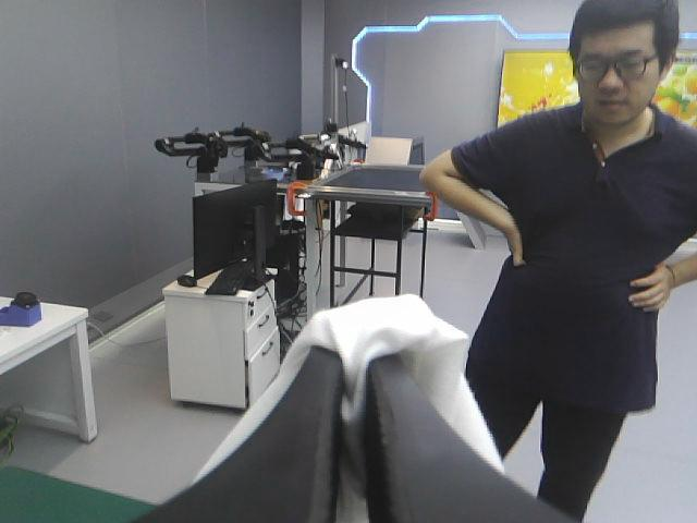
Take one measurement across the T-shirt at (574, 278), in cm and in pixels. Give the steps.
Actual size ≈ 70.1 cm
Edges: (574, 106), (574, 403)
Apparent size = 403 − 106 = 297 px
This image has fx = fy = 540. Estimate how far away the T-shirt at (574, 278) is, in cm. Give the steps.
Depth = focal length × actual size ÷ apparent size = 540 × 70.1 ÷ 297 = 127.5 cm
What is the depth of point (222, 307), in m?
2.489
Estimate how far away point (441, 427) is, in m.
0.083
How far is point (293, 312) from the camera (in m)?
3.331
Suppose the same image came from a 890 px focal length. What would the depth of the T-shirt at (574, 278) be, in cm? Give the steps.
Depth = focal length × actual size ÷ apparent size = 890 × 70.1 ÷ 297 = 210.1 cm
